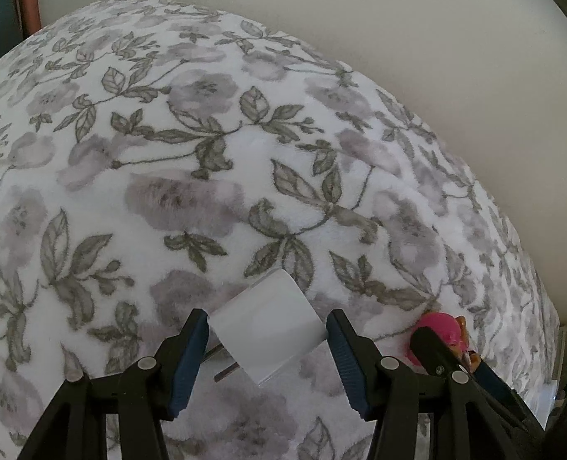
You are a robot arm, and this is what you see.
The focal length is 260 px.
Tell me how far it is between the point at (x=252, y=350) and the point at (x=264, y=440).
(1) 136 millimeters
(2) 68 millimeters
2
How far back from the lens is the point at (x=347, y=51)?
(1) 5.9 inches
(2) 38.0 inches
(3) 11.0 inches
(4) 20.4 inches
3
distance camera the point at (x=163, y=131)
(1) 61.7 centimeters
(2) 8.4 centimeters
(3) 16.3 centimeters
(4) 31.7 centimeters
3
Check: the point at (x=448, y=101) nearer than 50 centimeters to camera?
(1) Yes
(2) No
1
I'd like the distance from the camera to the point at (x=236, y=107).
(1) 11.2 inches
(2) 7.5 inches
2
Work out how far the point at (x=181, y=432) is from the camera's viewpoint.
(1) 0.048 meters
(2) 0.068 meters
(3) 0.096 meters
3
